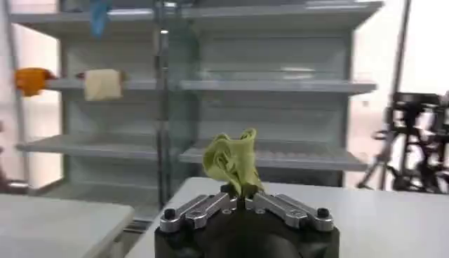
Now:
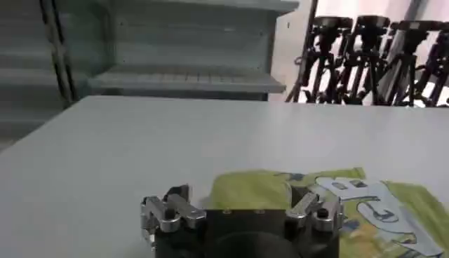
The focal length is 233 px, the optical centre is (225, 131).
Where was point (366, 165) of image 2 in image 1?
out of view
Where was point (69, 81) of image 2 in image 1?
[167, 157]
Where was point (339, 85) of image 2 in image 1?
[432, 162]
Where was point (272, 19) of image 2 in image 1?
[344, 99]
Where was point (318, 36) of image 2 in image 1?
[400, 112]
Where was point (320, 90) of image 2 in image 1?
[409, 167]
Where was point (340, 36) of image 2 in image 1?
[427, 112]
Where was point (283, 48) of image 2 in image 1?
[358, 123]
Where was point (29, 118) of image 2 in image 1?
[124, 183]
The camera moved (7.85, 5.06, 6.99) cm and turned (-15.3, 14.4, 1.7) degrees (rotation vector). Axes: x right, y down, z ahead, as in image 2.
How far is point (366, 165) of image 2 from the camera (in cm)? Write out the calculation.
Same point in image 1: out of view, so can't triangulate
Depth ≈ 38.9 cm
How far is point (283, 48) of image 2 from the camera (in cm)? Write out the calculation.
Same point in image 1: (358, 123)
Lens distortion: small
With the camera's turn undone = (358, 123) rotated by (15.3, -14.4, -1.7) degrees = (292, 60)
Parallax in y = 60 - 48 = 12 px
Pixels from centre = 60 - 131 = -71 px
Depth = (focal length * move down - pixels from centre * move ahead) / parallax = (233 * 5.06 - (-71) * 6.99) / 12 = (1178.98 - (-496.29)) / 12 = 1675.27 / 12 = 139.6 cm
